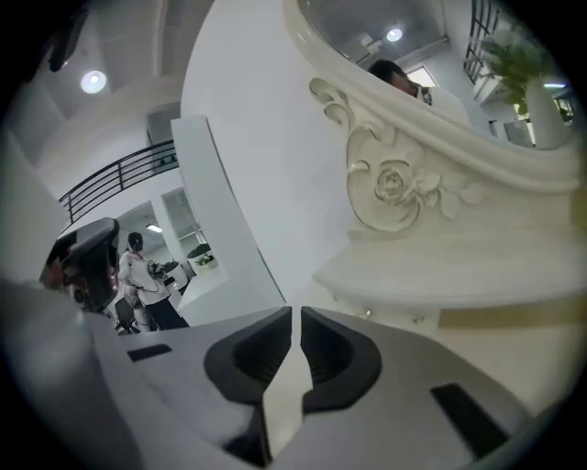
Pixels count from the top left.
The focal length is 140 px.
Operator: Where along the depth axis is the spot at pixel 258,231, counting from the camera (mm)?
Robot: 759
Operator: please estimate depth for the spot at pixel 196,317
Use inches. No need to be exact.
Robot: 25
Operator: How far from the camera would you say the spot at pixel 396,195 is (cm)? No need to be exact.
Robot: 16
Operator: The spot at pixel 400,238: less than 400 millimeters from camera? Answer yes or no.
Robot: Yes
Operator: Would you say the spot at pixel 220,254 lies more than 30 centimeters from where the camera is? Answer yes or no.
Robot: Yes
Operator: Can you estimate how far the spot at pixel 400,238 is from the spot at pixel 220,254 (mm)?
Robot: 835
